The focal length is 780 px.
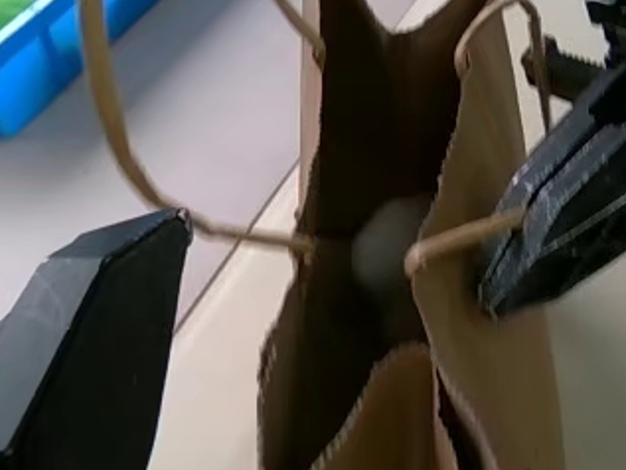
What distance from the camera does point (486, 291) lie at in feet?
0.561

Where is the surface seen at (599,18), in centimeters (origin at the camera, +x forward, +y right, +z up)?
(18.1, 6.9, 5.2)

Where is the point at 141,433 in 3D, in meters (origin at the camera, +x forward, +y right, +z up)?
(0.086, -0.018, -0.021)

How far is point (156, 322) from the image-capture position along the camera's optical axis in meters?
0.093

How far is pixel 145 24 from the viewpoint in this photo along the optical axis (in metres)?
0.517

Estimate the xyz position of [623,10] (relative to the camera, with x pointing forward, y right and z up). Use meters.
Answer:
(0.173, 0.072, 0.052)

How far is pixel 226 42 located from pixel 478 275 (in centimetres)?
35.0

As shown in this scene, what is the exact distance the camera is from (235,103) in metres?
0.437

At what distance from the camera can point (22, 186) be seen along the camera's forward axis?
41.5 centimetres

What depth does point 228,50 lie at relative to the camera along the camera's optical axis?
480 millimetres

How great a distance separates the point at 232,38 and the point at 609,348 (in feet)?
1.017

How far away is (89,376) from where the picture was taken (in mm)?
74

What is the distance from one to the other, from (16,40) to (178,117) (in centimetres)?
9.3

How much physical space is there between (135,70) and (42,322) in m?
0.428

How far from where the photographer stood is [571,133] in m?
0.174

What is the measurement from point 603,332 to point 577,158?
13.8 centimetres

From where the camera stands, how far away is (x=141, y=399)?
0.283ft
